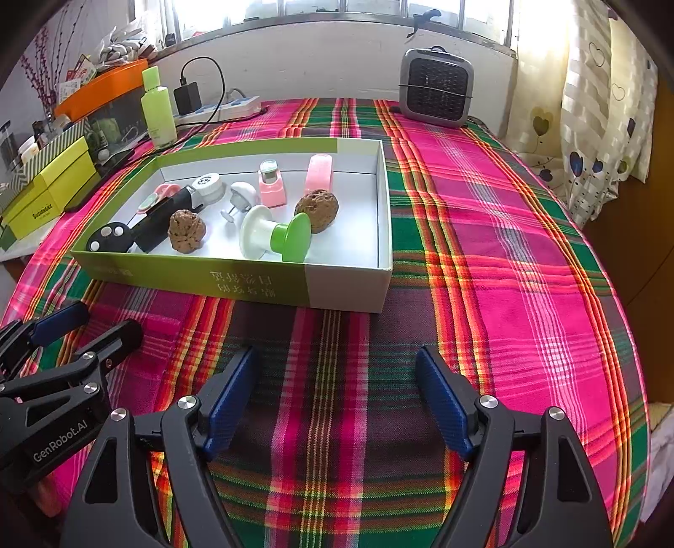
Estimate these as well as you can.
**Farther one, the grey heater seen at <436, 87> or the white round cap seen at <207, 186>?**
grey heater

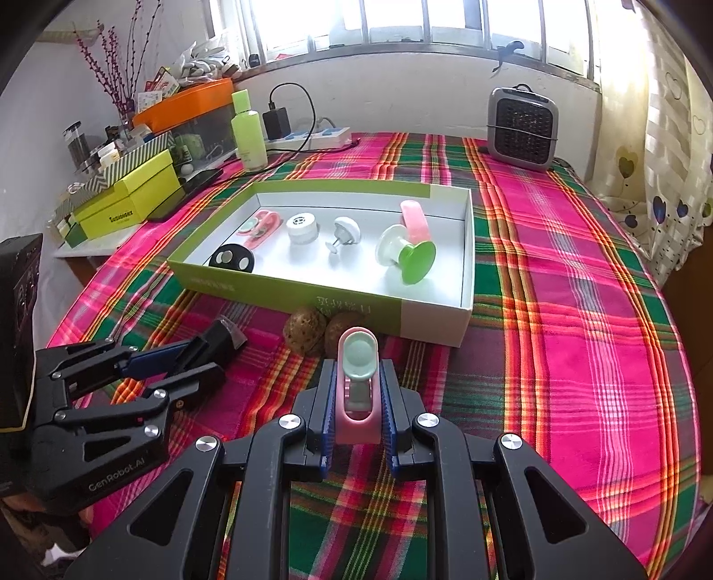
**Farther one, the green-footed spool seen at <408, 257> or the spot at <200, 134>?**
spot at <200, 134>

